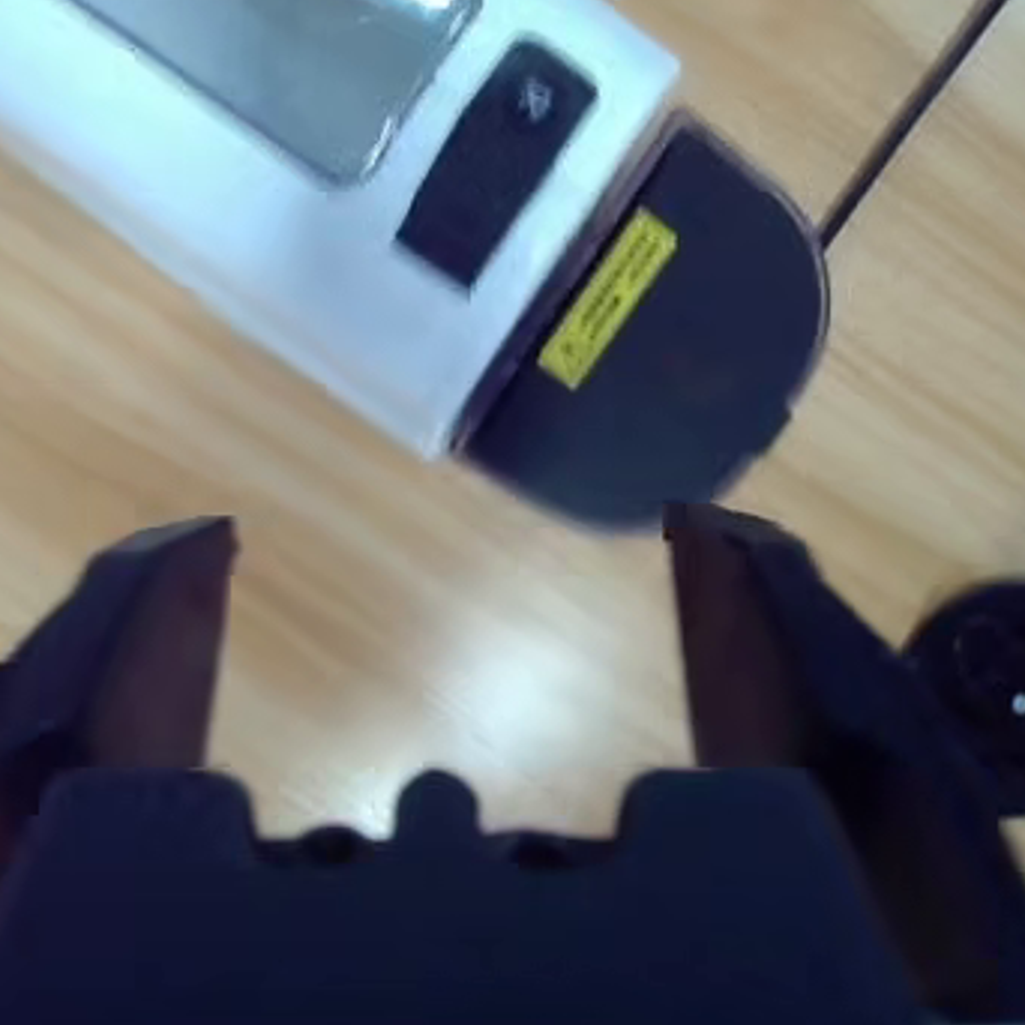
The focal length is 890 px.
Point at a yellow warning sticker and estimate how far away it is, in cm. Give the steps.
Pixel: (639, 256)
Edge pixels: (553, 377), (661, 222)
Apparent size = √((661 − 553)² + (377 − 222)²) = 189 px
Actual size ≈ 4.8 cm
Distance from the camera = focal length × actual size ÷ apparent size = 890 × 4.8 ÷ 189 = 22.6 cm
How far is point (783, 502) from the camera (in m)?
0.40
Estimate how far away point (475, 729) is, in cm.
41.3
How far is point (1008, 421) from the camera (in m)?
0.40
